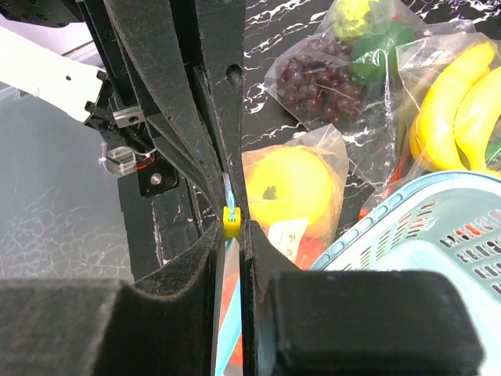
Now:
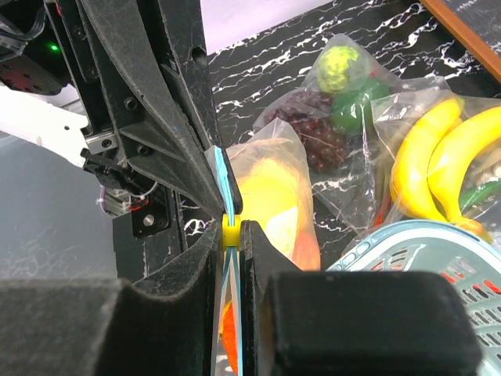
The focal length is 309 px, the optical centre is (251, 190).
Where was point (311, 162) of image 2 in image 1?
[327, 116]
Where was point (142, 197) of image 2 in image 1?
[147, 155]
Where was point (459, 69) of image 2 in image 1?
[487, 12]
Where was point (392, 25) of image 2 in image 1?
out of view
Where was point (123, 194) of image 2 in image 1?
[127, 153]
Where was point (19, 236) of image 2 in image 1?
[21, 197]
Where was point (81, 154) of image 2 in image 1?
[86, 108]
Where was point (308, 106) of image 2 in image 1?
[326, 54]
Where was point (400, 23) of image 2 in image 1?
out of view
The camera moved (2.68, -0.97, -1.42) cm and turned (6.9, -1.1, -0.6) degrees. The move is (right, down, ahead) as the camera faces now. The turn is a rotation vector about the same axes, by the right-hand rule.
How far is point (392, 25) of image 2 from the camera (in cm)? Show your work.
Match in image 1: out of view, so can't triangulate
Depth by eye ≈ 55.0 cm
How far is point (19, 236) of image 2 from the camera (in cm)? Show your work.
Match in image 1: (21, 197)
Lens distortion: small
Corrected for the turn = (21, 197) rotated by (-6.9, 1.1, 0.6) degrees = (28, 232)
Shift in x = 28 − 19 = 9 px, too small to triangulate
Depth by eye ≈ 61.1 cm
